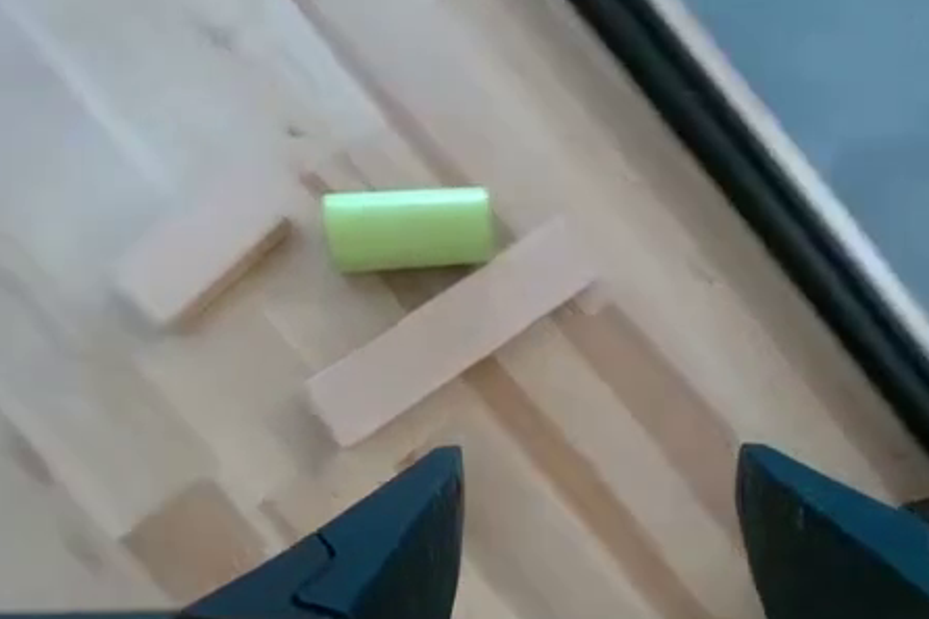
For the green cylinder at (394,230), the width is 0.028 m.
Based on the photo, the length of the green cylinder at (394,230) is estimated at 0.060 m.
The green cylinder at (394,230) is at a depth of 0.248 m.
